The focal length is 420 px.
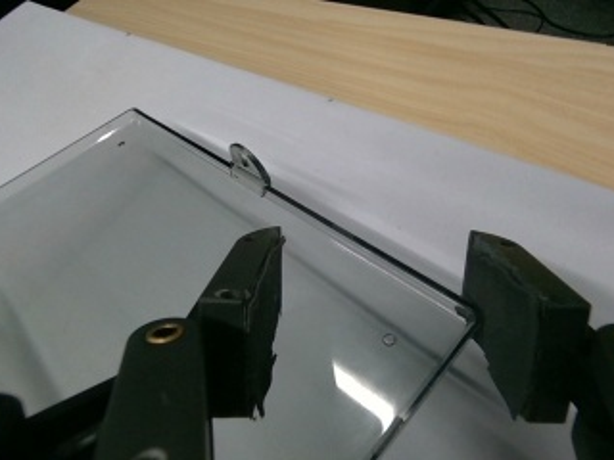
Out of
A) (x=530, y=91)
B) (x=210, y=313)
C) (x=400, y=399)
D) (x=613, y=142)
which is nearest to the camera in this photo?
(x=210, y=313)

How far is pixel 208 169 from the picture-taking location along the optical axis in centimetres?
19.8

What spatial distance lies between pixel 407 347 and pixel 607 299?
0.057 metres

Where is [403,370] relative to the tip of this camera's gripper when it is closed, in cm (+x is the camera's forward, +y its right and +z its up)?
(0.7, 1.2, -3.4)

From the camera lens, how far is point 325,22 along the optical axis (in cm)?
27.8

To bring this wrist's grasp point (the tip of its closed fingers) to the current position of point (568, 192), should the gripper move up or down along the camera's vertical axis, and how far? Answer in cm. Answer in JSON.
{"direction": "up", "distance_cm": 1.9}

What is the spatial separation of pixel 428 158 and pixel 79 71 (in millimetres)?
268

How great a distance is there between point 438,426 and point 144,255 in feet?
0.434

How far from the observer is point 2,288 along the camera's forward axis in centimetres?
19.9

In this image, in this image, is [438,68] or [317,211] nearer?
[317,211]

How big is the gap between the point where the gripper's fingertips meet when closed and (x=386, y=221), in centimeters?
4.0

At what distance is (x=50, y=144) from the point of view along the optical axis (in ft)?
0.853

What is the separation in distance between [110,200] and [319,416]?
0.151 m

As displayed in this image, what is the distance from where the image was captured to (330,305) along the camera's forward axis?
13.8 centimetres

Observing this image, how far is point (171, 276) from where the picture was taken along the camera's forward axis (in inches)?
6.62

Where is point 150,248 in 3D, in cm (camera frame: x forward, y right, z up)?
(18.2, -6.6, -0.8)

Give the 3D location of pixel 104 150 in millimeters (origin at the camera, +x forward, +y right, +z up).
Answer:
(237, -112, 44)

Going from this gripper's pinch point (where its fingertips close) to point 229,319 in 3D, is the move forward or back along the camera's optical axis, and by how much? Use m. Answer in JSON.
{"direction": "back", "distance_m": 0.043}

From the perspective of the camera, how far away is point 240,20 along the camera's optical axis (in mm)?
317

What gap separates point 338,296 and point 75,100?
242 mm

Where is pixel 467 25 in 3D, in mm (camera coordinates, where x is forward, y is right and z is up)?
(228, 90, 115)

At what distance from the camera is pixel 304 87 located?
247 millimetres

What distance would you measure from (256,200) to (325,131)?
1.73 inches

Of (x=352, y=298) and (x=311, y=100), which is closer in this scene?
(x=352, y=298)

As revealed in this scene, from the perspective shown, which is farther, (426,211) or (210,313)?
(426,211)

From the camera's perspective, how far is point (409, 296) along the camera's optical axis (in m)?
0.130

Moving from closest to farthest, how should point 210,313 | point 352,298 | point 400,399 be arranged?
point 210,313 < point 400,399 < point 352,298
